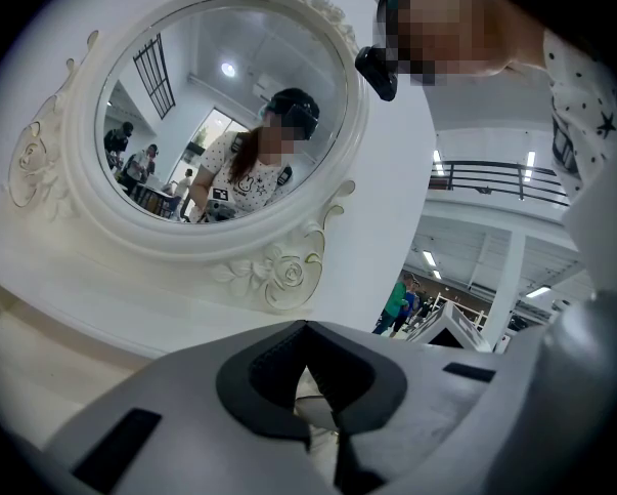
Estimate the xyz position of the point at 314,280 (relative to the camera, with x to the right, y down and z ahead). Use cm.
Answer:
(1.3, 6.9, 32.0)

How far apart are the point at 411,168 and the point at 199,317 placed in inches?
32.61

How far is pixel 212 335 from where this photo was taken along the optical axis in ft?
0.754

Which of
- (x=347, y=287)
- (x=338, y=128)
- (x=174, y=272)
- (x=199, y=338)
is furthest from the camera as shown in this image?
(x=347, y=287)

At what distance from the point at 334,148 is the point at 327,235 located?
0.597 ft

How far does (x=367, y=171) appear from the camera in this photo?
367 millimetres

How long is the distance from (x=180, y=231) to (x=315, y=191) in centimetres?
21.9

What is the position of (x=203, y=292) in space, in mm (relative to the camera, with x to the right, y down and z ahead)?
(-167, 72, 212)

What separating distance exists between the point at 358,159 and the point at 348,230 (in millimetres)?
177

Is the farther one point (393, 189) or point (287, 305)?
point (393, 189)

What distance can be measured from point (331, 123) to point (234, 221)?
0.923ft

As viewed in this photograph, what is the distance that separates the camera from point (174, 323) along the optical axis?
0.186m

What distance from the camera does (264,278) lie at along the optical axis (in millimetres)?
261

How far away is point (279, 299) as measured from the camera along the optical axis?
0.286 m

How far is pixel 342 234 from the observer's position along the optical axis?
0.365 meters

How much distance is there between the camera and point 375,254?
491mm

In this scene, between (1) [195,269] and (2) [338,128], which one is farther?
(2) [338,128]

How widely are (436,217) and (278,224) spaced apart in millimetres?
3078

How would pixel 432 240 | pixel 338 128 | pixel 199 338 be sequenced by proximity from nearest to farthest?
pixel 199 338 → pixel 338 128 → pixel 432 240

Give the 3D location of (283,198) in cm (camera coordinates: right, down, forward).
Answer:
(-4.0, -8.1, 24.6)

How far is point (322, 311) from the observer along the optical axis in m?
0.396

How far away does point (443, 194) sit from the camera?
206.5 cm

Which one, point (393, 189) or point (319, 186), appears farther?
point (393, 189)
